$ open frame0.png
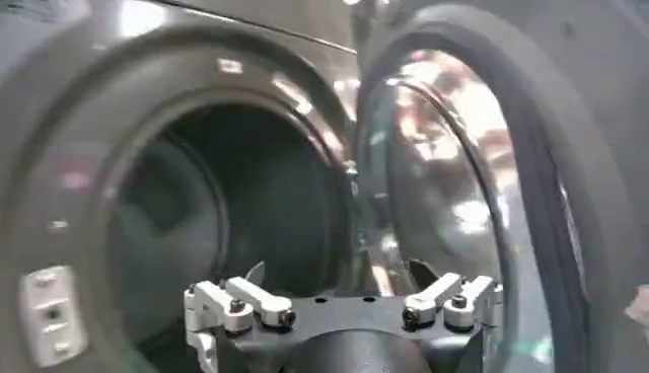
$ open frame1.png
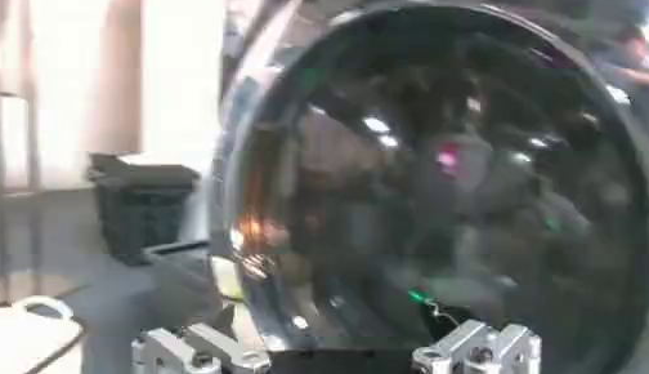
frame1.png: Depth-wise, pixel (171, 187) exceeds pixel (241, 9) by 117.6 centimetres.
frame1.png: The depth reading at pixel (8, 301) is 138.5 centimetres.
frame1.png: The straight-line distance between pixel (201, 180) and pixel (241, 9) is 136.3 centimetres.
